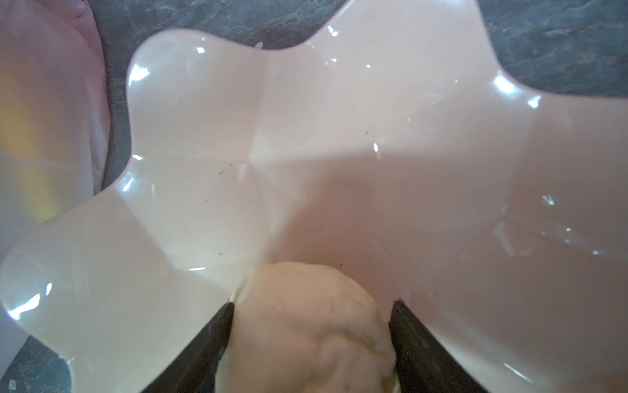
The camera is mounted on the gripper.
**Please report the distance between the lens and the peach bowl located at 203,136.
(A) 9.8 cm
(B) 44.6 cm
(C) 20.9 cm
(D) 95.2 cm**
(A)

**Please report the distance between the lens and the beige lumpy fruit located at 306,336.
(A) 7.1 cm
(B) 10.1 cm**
(A)

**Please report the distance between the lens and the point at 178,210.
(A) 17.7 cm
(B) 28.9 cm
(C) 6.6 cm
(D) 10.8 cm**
(D)

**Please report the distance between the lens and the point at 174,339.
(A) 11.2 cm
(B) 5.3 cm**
(A)

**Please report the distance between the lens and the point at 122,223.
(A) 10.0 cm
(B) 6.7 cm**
(A)

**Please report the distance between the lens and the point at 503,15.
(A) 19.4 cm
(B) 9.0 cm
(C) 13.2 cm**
(C)

